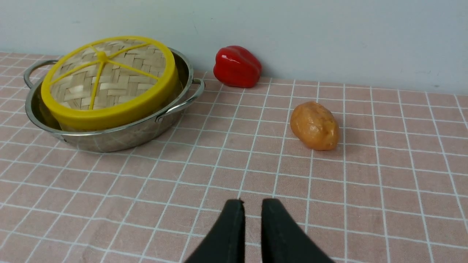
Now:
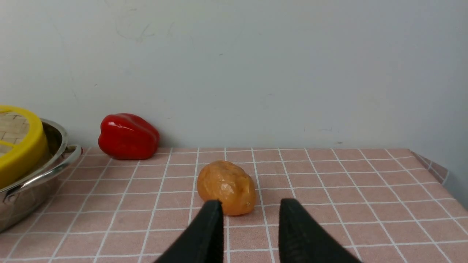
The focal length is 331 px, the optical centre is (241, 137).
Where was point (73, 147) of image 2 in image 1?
[198, 81]
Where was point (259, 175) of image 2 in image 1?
[346, 114]
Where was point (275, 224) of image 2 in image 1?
[353, 162]
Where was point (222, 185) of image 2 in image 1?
[311, 127]
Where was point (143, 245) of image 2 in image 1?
[247, 162]
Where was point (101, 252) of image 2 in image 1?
[218, 164]
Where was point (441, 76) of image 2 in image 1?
out of view
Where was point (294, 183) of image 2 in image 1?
[378, 125]
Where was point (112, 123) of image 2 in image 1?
[225, 56]
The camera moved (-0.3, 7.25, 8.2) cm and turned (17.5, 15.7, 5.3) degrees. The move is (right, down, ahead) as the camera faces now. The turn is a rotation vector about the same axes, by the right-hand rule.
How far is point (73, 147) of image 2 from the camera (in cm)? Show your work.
Match in image 1: (198, 81)
Lens distortion: small
Corrected for the turn = (198, 81) rotated by (-17.5, -15.7, -5.3) degrees = (99, 192)
Shift in y = 192 - 147 = 45 px
Pixels from centre = 192 - 137 = 55 px
Depth = (focal length · move down - pixels from centre · move ahead) / shift = (331 · 7.25 - 55 · 8.2) / 45 = (2399.75 - 451) / 45 = 1948.75 / 45 = 43.3 cm
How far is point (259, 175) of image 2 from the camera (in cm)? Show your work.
Match in image 1: (346, 114)
Lens distortion: small
Corrected for the turn = (346, 114) rotated by (-17.5, -15.7, -5.3) degrees = (255, 210)
Shift in y = 210 - 175 = 35 px
Pixels from centre = 210 - 137 = 73 px
Depth = (focal length · move down - pixels from centre · move ahead) / shift = (331 · 7.25 - 73 · 8.2) / 35 = (2399.75 - 598.6) / 35 = 1801.15 / 35 = 51.5 cm
